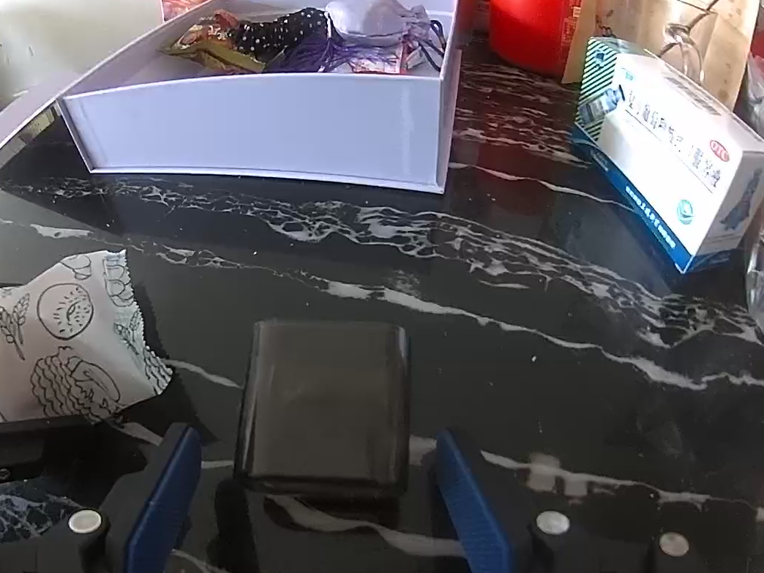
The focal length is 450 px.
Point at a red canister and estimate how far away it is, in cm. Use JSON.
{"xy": [533, 12], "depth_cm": 26.3}
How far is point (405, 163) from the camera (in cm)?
20.2
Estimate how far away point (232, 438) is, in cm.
14.3
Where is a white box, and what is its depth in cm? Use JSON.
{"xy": [687, 164], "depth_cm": 14.2}
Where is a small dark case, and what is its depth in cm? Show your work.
Position in the image: (326, 405)
Opposite edges: (243, 408), (408, 412)
Span in the image = √((408 − 243)² + (412 − 408)²) = 165 px
True span ≈ 4.1 cm
Distance = focal length × true span ÷ span in the image = 450 × 4.1 ÷ 165 = 11.2 cm
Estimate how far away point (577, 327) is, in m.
0.153
